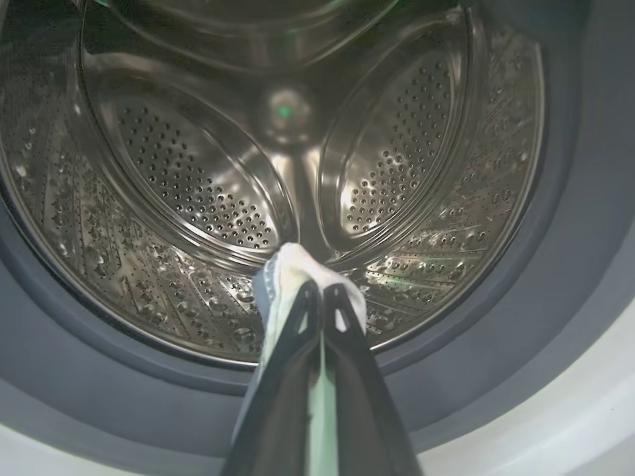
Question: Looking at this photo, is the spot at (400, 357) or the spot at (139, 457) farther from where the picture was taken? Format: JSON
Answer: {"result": "spot at (400, 357)"}

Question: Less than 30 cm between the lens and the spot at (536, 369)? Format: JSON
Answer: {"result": true}

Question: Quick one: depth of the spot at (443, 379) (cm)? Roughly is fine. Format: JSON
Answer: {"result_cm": 21}

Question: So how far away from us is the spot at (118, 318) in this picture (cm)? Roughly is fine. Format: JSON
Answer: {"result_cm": 23}

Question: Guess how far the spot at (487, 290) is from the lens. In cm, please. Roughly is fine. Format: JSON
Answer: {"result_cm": 22}

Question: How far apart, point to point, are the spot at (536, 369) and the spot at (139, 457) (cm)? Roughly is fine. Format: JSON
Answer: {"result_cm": 22}

